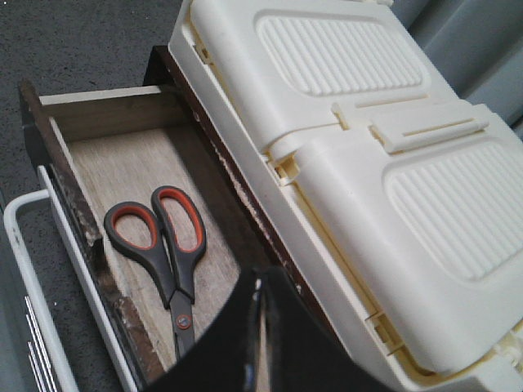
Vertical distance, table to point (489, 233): 276 millimetres
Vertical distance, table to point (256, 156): 229 millimetres
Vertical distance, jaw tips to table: 313 millimetres
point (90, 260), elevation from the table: 169 millimetres
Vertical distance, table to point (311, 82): 263 millimetres
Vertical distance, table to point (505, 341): 276 millimetres
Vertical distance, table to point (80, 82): 0 millimetres
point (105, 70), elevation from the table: 0 millimetres
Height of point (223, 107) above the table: 226 millimetres
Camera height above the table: 414 millimetres
